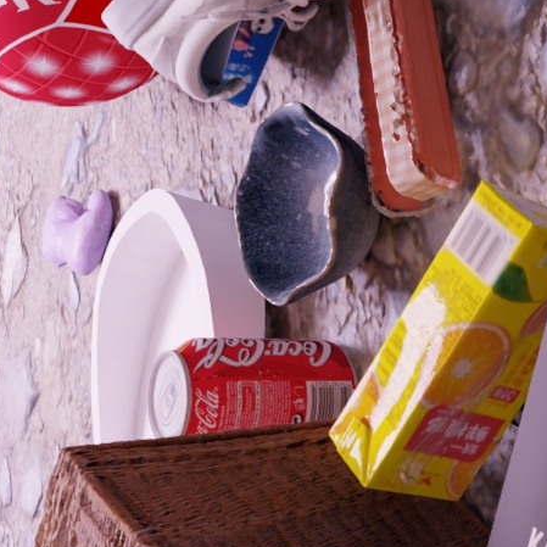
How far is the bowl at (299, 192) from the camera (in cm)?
61.6
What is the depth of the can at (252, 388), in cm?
61.0
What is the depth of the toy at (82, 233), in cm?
98.1
